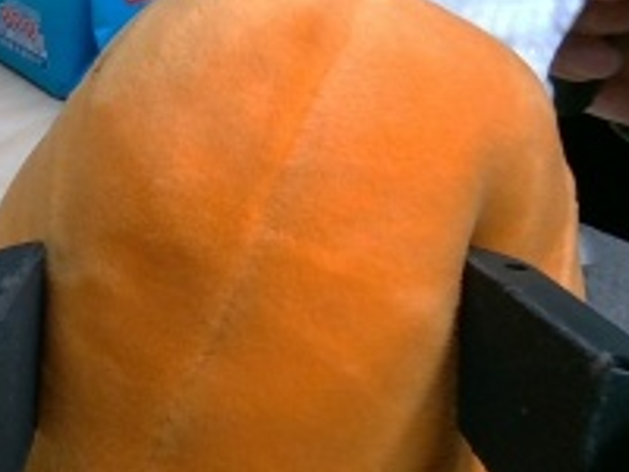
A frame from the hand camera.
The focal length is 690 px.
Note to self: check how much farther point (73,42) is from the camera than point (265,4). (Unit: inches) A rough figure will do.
Depth difference is 7 inches.
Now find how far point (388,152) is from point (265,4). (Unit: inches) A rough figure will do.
Approximately 1 inch.
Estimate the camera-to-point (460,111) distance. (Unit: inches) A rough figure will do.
Looks like 4 inches.
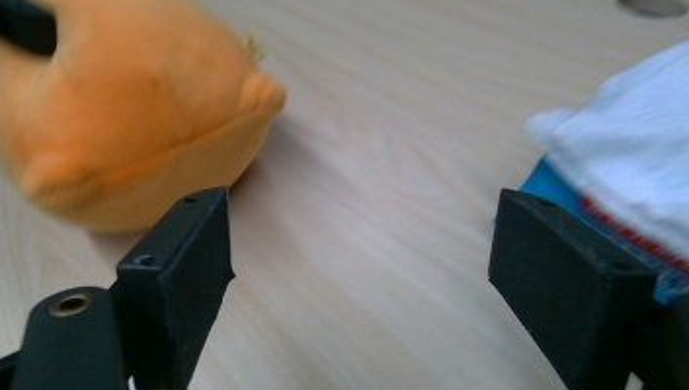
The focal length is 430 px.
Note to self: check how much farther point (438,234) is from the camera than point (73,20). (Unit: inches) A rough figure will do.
Depth difference is 2 inches.
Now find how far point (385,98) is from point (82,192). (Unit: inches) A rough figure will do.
Approximately 7 inches.
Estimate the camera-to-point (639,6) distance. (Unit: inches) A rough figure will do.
Looks like 14 inches.
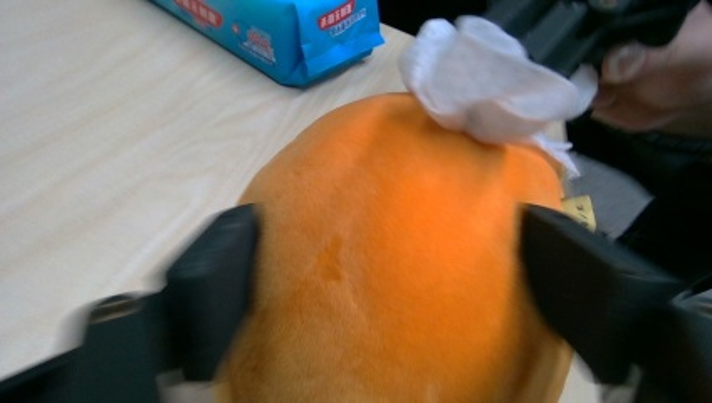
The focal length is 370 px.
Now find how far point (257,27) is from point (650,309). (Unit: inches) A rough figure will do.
Approximately 11 inches.
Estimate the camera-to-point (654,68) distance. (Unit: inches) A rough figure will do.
Looks like 6 inches.
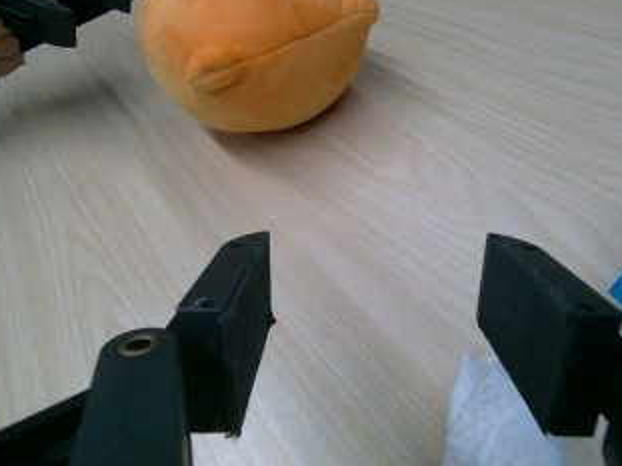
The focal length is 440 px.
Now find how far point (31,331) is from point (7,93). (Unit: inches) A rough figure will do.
Approximately 13 inches.
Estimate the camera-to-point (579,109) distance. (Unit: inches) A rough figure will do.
Looks like 9 inches.
